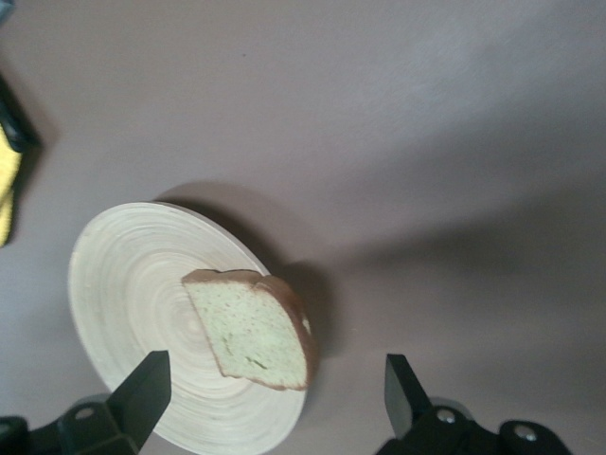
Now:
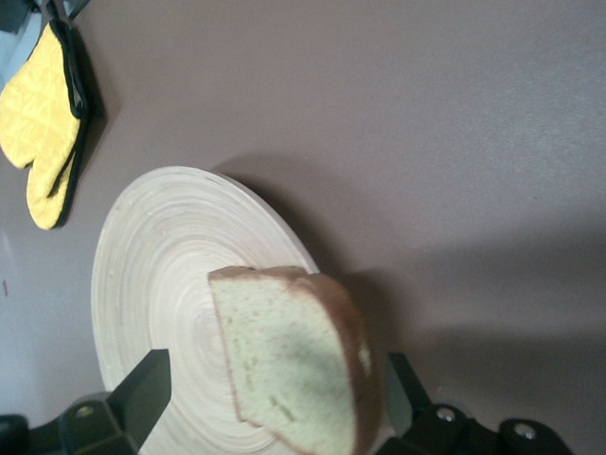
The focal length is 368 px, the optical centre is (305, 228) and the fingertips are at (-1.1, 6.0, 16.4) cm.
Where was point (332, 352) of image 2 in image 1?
[286, 325]
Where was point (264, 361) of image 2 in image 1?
[238, 335]
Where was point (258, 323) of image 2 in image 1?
[230, 311]
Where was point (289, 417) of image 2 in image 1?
[261, 367]
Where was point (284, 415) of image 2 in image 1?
[258, 367]
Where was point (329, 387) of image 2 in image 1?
[286, 345]
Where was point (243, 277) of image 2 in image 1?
[214, 281]
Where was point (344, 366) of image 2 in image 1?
[294, 331]
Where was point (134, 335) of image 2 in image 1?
[118, 331]
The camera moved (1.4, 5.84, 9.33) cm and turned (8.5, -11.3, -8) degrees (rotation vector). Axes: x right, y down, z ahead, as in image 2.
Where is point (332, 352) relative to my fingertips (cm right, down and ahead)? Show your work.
In image 1: (286, 325)
Lens distortion: small
Corrected for the turn = (286, 325) rotated by (-8.5, 11.3, 8) degrees = (342, 388)
Parallax in y = 388 − 352 = 36 px
Pixels from centre = 388 − 228 = 160 px
Depth = (focal length × move down − pixels from centre × move ahead) ÷ parallax = (368 × 5.84 − 160 × 9.33) ÷ 36 = (2149.12 − 1492.8) ÷ 36 = 656.32 ÷ 36 = 18.2 cm
Right of the camera = (x − centre x) × depth ÷ focal length = (332 − 305) × 18.2 ÷ 368 = 1.3 cm
Down from the camera = (y − centre y) × depth ÷ focal length = (352 − 228) × 18.2 ÷ 368 = 6.1 cm
Offset = (right, down, depth) − fingertips = (1.3, 6.1, 18.2) − (-1.1, 6.0, 16.4) = (2.4, 0.1, 1.8) cm
Between the fingers? no
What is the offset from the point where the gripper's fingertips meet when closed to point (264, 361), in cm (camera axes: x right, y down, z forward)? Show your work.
In image 1: (238, 335)
Lens distortion: small
Corrected for the turn = (238, 335) rotated by (-8.5, 11.3, 8) degrees = (291, 388)
Parallax in x = 291 − 264 = 27 px
Pixels from centre = 291 − 305 = -14 px
Depth = (focal length × move right − pixels from centre × move ahead) ÷ parallax = (368 × 1.4 − (-14) × 9.33) ÷ 27 = (515.2 − (-130.62)) ÷ 27 = 645.82 ÷ 27 = 23.9 cm
Right of the camera = (x − centre x) × depth ÷ focal length = (264 − 305) × 23.9 ÷ 368 = -2.7 cm
Down from the camera = (y − centre y) × depth ÷ focal length = (361 − 228) × 23.9 ÷ 368 = 8.6 cm
Offset = (right, down, depth) − fingertips = (-2.7, 8.6, 23.9) − (-1.1, 6.0, 16.4) = (-1.6, 2.6, 7.5) cm
Between the fingers? no
